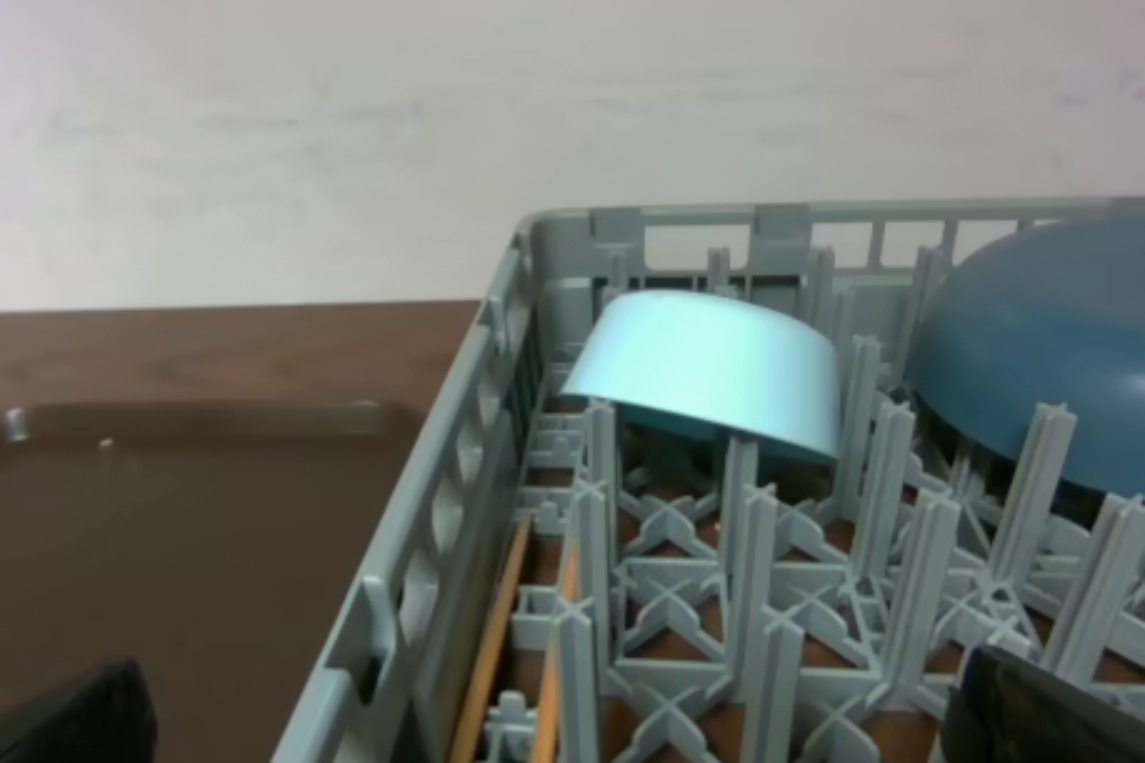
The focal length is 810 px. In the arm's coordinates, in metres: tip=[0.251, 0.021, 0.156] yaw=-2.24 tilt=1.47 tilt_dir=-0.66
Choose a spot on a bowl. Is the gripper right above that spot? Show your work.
Bowl: at (708, 368)
Going straight down, the gripper lands: below the picture
Gap right in the picture: about 0.056 m
Gap up in the picture: about 0.199 m
Picture right, in the arm's axes = (cos(yaw), sin(yaw)) = (cos(-2.24), sin(-2.24)) = (-0.620, -0.784)
Picture up, in the arm's axes = (-sin(yaw), cos(yaw)) = (0.784, -0.620)
Move = gap right * picture right + gap up * picture up = 0.056 * (-0.620, -0.784) + 0.199 * (0.784, -0.620) = (0.121, -0.167) m
Goal = tip + move = (0.251, 0.021) + (0.121, -0.167) = (0.372, -0.146) m
Length of the move = sqrt(0.121^2 + (-0.167)^2) = 0.206 m
Lined up (within 0.02 m)? 0.206 >= 0.02, so no
